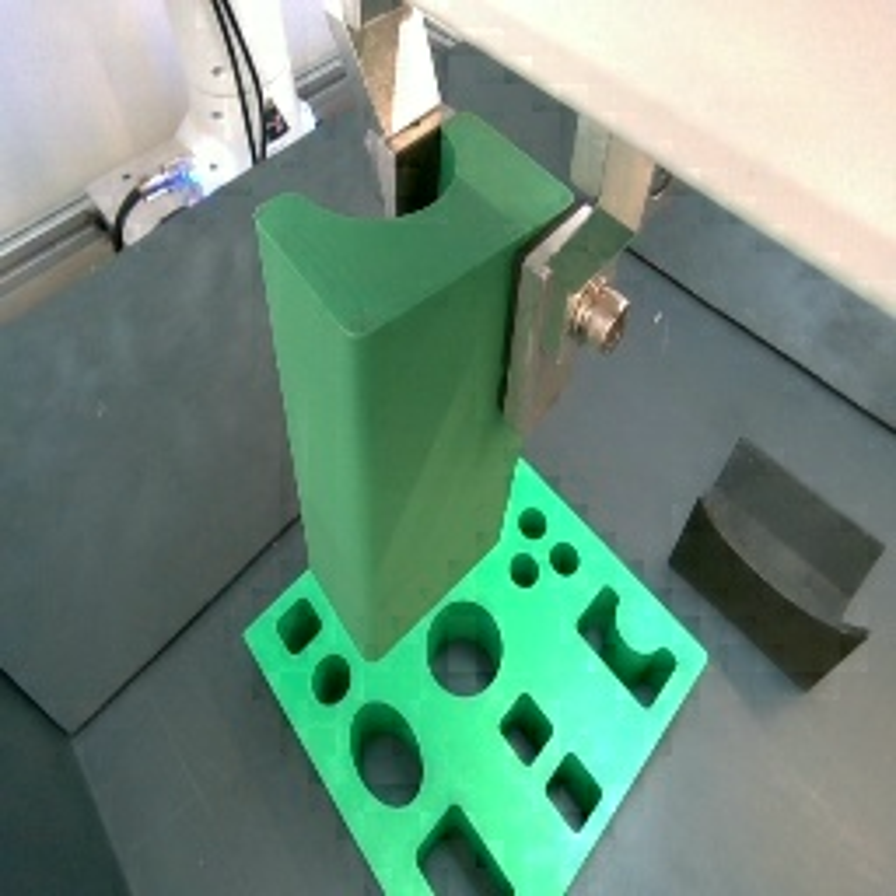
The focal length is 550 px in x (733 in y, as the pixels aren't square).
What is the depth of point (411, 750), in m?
0.389
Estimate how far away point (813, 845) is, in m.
0.361
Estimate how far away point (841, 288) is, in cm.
53.6
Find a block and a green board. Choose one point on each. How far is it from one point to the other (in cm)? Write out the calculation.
Block: pixel (390, 337), depth ~ 10.8 cm
Green board: pixel (502, 775), depth ~ 33.9 cm
Offset across the image ~ 17.5 cm
Depth offset = 33.9 - 10.8 = 23.1 cm
Total distance = sqrt(offset across the image**2 + depth offset**2) = sqrt(17.5**2 + 23.1**2) = 29.0 cm
